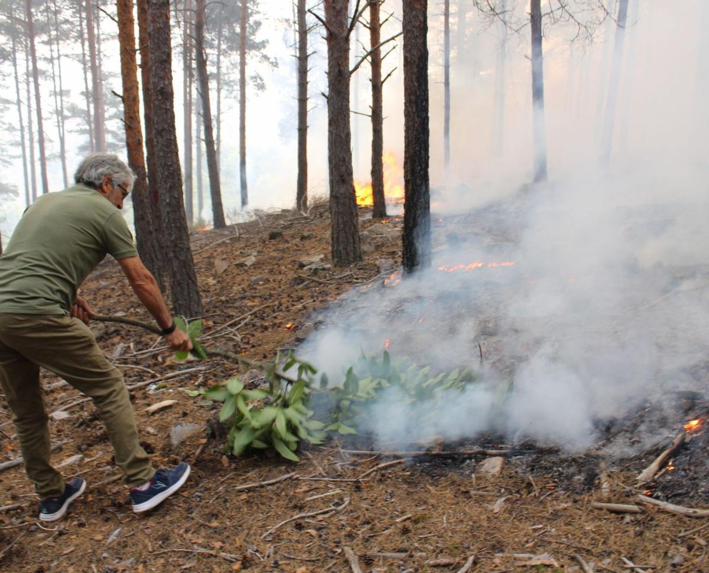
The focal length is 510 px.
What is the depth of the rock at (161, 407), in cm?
489.8
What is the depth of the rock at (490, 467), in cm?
340.8
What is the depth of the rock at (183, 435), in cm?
428.1
